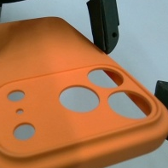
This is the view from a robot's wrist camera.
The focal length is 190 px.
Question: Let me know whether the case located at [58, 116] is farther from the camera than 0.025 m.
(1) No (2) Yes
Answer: (2) Yes

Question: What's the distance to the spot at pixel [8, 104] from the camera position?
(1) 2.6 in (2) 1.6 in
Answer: (1) 2.6 in

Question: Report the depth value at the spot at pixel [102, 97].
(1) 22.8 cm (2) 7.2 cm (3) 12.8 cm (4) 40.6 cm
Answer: (2) 7.2 cm

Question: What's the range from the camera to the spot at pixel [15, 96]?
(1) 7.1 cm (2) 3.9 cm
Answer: (1) 7.1 cm

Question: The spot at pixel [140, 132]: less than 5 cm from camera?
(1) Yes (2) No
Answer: (2) No

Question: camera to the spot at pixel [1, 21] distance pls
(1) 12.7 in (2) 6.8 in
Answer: (1) 12.7 in

